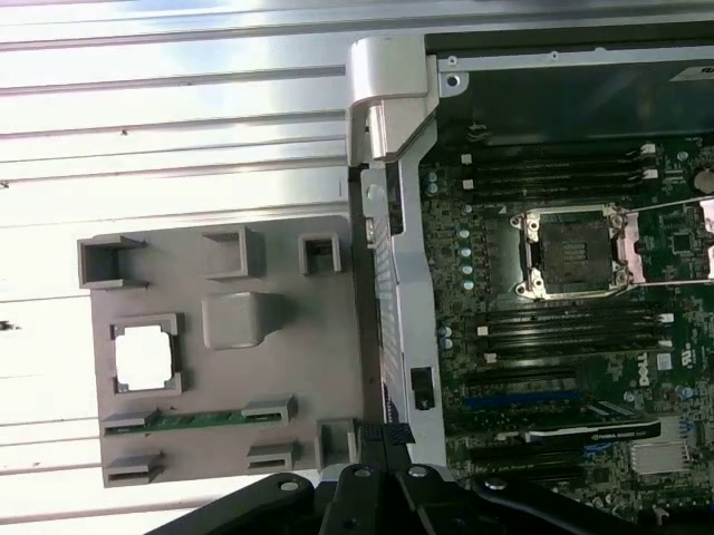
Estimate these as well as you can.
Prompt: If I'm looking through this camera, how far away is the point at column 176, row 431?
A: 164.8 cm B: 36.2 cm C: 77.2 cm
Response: B

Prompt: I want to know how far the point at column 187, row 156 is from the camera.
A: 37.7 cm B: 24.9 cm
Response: A

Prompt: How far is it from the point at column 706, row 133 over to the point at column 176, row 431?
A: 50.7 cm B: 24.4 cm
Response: A

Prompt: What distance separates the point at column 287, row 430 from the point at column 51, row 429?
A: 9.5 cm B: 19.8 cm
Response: B

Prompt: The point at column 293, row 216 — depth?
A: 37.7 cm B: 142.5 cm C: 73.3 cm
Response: A

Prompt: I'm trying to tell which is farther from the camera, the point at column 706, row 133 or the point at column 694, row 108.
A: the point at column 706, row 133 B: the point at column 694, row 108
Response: A

